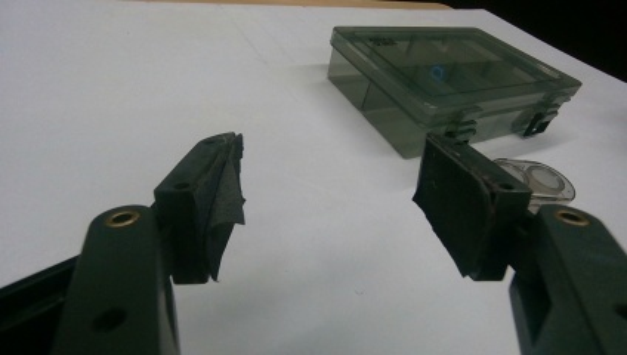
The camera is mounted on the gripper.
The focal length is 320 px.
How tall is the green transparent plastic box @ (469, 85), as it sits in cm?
It's 4.9 centimetres tall.
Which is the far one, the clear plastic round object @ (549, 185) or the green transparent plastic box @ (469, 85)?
It's the green transparent plastic box.
